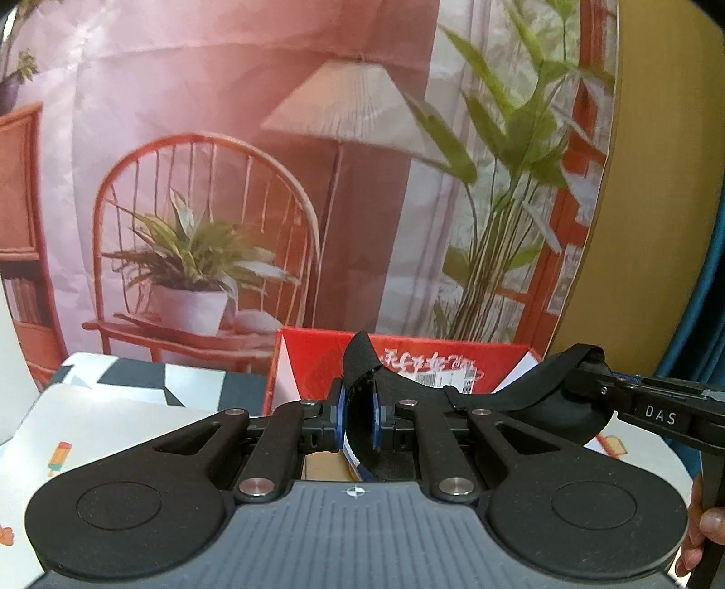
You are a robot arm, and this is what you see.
Along the viewing direction, how far away is the desk near (104,422)? No need to be exact.
~0.30 meters.
Does pixel (275,103) lie farther from the camera than pixel (124,272)?
No.
Relative to pixel (146,551), how far back does pixel (106,437) sit? No need to be exact.
~0.24 meters.
Give an estimate of the distance between the desk near (104,422) and pixel (147,216). No need to be exact.
~0.31 meters.
